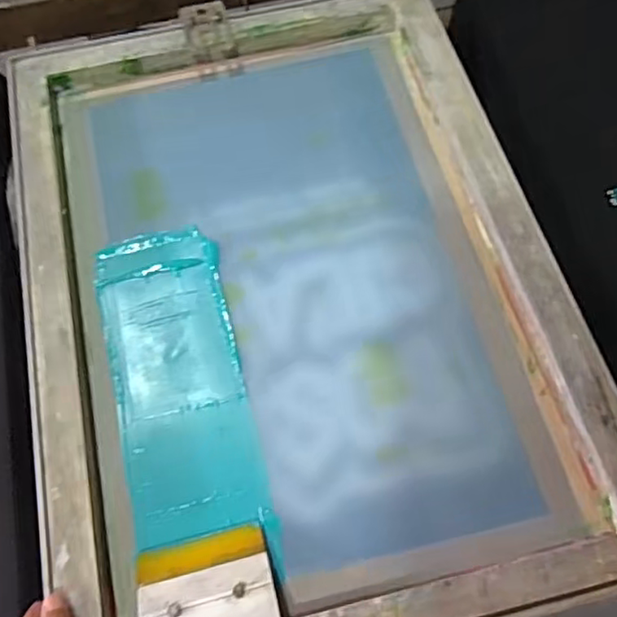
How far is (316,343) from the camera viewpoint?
1.939 feet

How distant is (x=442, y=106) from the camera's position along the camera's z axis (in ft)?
2.25

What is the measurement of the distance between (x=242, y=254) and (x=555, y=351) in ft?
0.99

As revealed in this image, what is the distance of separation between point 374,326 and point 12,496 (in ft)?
1.17

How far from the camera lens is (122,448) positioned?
530 millimetres

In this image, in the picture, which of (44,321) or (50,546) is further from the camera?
(44,321)

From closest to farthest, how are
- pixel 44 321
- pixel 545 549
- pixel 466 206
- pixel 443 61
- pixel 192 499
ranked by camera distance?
pixel 545 549, pixel 192 499, pixel 44 321, pixel 466 206, pixel 443 61

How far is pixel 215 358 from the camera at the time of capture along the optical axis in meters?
0.57

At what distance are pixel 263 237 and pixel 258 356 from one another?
127 mm

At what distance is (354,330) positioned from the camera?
59.5cm

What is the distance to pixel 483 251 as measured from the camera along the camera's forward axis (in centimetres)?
61.4

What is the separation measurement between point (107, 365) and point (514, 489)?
1.215 ft

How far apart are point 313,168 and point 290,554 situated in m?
0.40

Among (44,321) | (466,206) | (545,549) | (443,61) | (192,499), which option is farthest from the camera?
(443,61)

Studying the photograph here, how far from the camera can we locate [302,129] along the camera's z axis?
697 mm

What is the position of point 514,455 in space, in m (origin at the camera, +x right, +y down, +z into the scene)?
(0.171, 0.123, 0.516)

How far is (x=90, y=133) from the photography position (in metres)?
0.68

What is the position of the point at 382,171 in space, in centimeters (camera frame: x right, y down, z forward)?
(7.8, -14.3, 66.8)

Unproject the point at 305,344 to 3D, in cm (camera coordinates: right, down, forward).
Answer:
(-0.3, 3.5, 59.1)

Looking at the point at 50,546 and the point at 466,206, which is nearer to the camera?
the point at 50,546

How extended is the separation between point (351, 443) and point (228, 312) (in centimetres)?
16.9

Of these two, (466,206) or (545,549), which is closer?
(545,549)

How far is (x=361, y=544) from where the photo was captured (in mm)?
488
